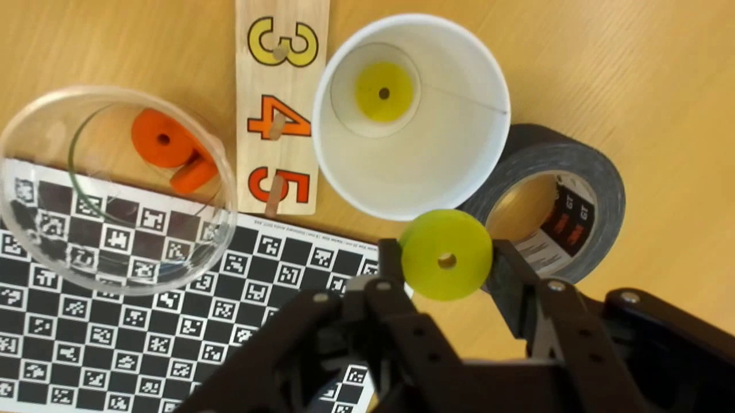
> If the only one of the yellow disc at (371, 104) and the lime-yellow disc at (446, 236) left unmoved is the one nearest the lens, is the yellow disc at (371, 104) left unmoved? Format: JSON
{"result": "no"}
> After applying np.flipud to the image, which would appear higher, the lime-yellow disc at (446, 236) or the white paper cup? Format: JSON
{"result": "the lime-yellow disc"}
